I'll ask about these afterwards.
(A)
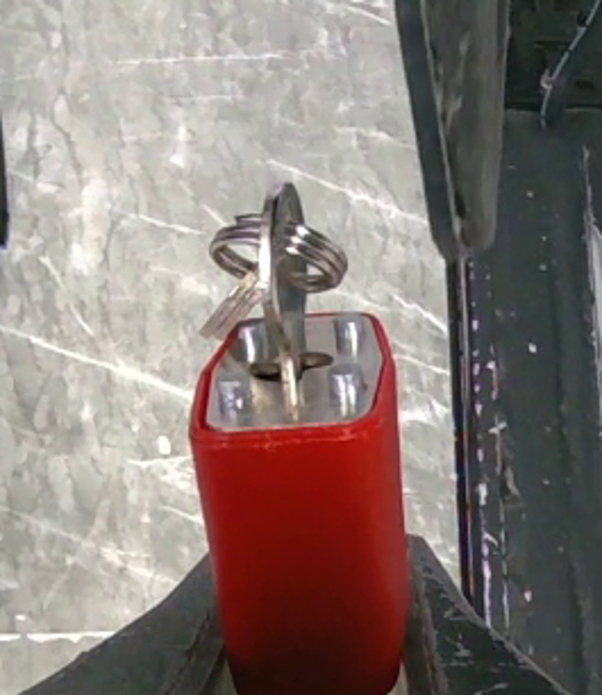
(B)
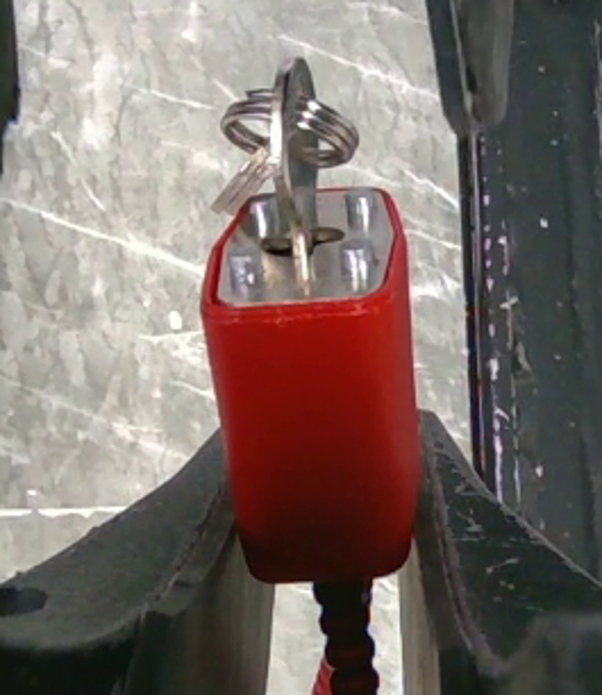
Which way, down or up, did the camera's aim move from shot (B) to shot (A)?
up
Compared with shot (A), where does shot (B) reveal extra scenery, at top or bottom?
bottom
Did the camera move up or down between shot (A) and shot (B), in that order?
down
